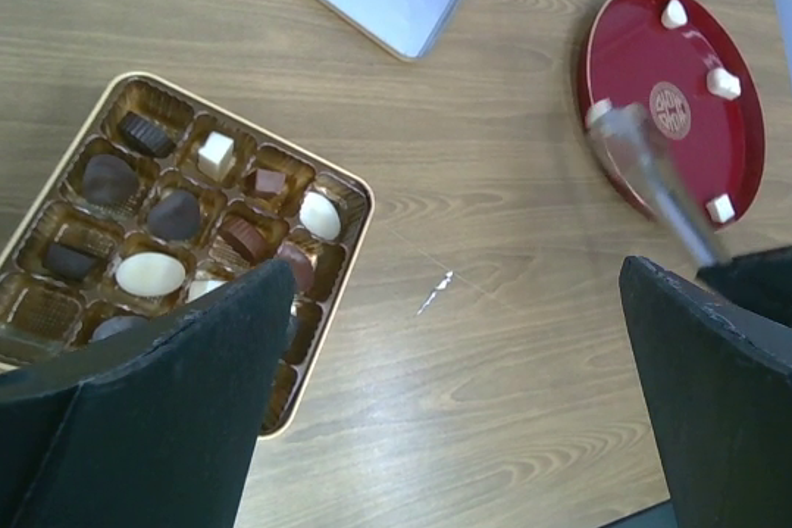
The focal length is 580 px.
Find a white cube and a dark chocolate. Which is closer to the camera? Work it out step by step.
White cube: at (722, 81), depth ≈ 70.9 cm
Dark chocolate: at (172, 216), depth ≈ 36.5 cm
Compare the depths: 36.5 < 70.9
Closer to the camera: dark chocolate
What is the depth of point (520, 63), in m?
0.575
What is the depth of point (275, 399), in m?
0.366
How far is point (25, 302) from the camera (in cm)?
32.3
